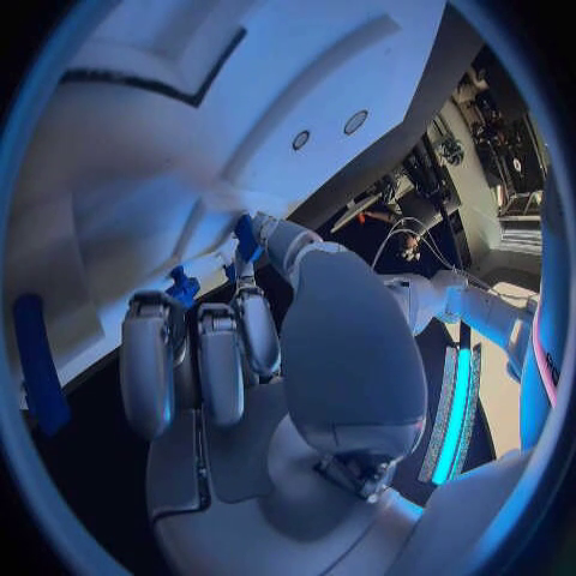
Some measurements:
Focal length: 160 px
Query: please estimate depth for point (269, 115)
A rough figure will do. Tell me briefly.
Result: The camera sees point (269, 115) at a depth of 6 centimeters.
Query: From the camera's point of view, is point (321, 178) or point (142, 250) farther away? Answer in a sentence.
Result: Between point (321, 178) and point (142, 250), the one that lies farther from the camera is point (321, 178).
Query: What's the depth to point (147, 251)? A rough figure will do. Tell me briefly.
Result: Point (147, 251) lies at roughly 8 centimeters from the camera.
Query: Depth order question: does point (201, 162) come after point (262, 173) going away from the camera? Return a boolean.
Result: false
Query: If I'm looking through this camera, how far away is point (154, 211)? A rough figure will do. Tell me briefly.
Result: The image puts point (154, 211) at a depth of 6 centimeters.
